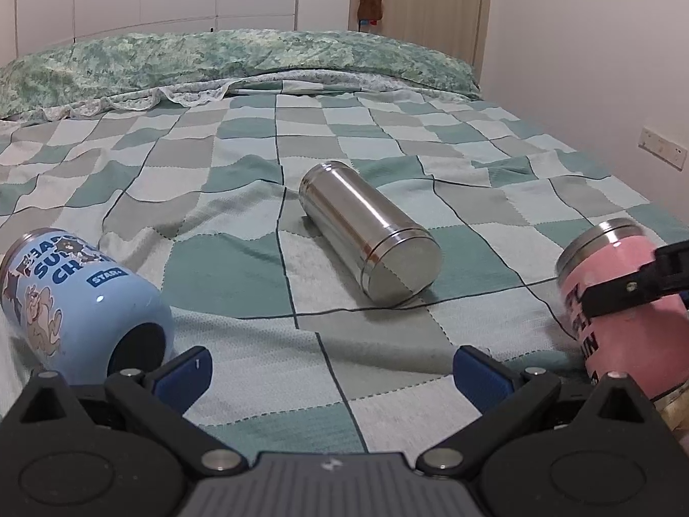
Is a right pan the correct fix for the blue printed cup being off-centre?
no
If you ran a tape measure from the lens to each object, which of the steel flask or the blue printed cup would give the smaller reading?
the blue printed cup
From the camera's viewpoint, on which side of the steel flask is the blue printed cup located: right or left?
left
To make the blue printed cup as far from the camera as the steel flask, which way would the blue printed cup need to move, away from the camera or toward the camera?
away from the camera
